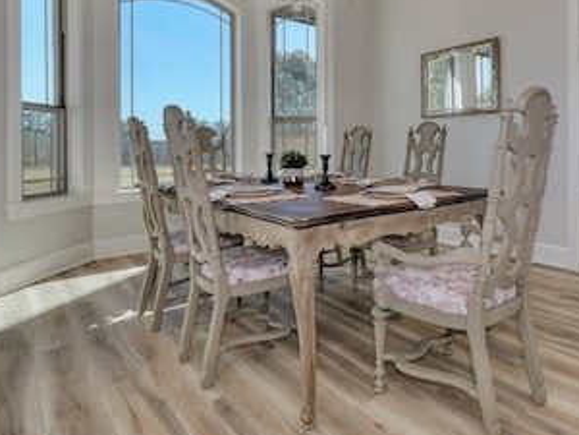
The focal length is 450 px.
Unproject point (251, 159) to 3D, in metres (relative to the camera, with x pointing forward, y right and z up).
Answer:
(5.02, -0.34, 0.67)

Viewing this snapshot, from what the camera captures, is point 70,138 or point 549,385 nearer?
point 549,385

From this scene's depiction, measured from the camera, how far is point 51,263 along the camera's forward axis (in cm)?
383

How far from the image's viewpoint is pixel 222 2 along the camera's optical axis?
463 cm

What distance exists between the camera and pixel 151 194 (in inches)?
99.9

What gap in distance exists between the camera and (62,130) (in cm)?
401

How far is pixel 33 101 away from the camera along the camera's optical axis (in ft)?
12.1

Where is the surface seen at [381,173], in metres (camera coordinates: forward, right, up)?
(4.88, 1.07, 0.51)

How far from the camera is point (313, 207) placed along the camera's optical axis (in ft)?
6.25

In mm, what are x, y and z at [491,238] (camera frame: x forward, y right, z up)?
(1387, 671, -68)

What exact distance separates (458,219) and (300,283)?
0.85 m

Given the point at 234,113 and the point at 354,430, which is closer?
the point at 354,430

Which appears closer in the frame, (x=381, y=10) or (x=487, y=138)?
(x=487, y=138)

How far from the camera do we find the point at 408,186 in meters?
2.42

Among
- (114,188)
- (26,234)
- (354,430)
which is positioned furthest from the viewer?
(114,188)

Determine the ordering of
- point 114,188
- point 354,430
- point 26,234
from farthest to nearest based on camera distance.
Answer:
1. point 114,188
2. point 26,234
3. point 354,430

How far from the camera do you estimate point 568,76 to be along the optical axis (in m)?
2.91

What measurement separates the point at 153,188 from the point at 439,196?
4.79 ft

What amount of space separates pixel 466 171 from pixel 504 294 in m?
2.59

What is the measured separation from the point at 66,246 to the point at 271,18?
9.52 ft

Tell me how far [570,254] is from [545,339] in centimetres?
131

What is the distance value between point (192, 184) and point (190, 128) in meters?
0.24

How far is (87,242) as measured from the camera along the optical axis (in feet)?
13.9
